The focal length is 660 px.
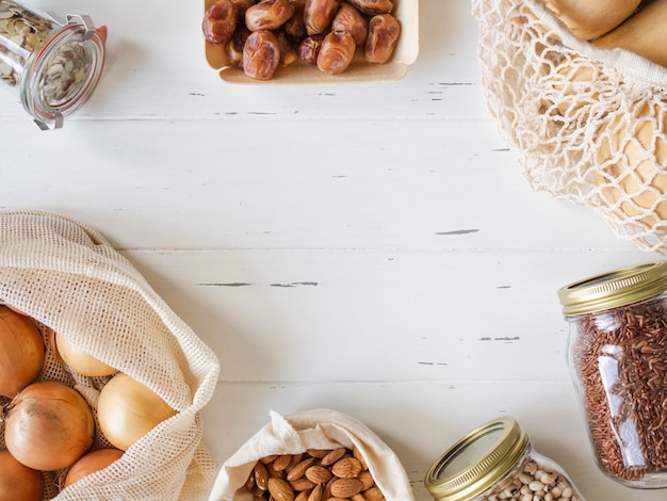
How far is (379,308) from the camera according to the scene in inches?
30.8

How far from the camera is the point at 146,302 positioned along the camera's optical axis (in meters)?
0.77

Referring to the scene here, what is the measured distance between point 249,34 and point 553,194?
0.38 metres

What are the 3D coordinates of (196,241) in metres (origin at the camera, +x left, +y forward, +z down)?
(0.16, 0.78, -0.01)

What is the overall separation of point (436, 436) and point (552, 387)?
0.15m

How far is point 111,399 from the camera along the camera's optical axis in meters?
0.75

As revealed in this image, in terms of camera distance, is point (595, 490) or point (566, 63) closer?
point (566, 63)

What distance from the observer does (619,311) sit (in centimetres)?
66

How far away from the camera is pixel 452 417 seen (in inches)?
31.2

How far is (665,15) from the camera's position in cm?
62

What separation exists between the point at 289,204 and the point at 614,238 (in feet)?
1.25

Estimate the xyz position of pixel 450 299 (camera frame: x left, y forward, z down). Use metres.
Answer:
(-0.14, 0.78, 0.06)

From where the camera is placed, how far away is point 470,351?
2.58ft

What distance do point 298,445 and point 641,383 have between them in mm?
363

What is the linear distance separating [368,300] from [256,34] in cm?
32

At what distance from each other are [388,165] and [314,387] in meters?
0.28

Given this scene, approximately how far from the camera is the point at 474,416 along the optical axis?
791 millimetres

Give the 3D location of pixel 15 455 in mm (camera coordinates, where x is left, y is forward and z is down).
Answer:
(362, 751, 234)

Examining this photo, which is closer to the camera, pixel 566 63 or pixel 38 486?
pixel 566 63

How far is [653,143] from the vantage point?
1.99 feet
